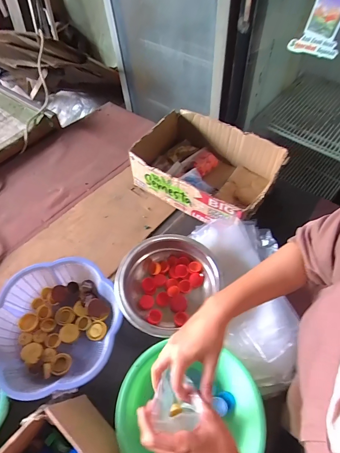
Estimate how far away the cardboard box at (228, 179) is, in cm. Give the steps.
Edge pixels: (134, 143), (261, 202)
Physical size ≈ 40.6 cm
Apparent size = √((261 − 134)² + (202 − 143)²) = 140 px
Focal length ≈ 270 px
Depth = focal length × physical size ÷ apparent size = 270 × 40.6 ÷ 140 = 78.3 cm
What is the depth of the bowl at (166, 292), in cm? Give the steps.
Edge pixels: (125, 318), (201, 244)
Physical size ≈ 24.1 cm
Apparent size = √((201 − 125)² + (318 − 244)²) = 106 px
Depth = focal length × physical size ÷ apparent size = 270 × 24.1 ÷ 106 = 61.4 cm
